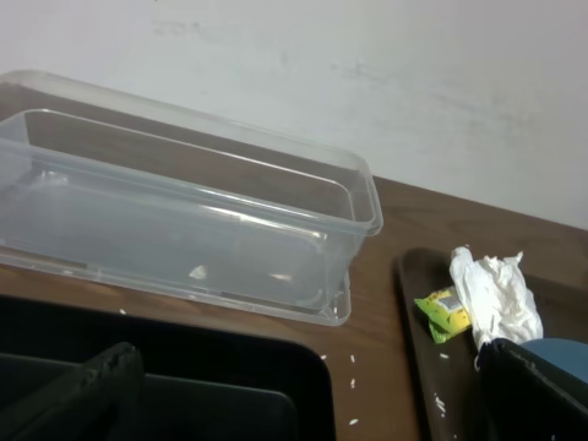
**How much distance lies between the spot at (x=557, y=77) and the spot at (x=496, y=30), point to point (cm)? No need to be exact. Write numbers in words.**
twelve centimetres

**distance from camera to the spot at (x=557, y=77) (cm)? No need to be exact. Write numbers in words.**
fifty-four centimetres

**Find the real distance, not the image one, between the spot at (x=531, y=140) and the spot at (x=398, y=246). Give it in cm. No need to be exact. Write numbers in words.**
thirty-one centimetres

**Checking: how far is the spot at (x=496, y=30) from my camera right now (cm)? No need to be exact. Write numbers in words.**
fifty-one centimetres

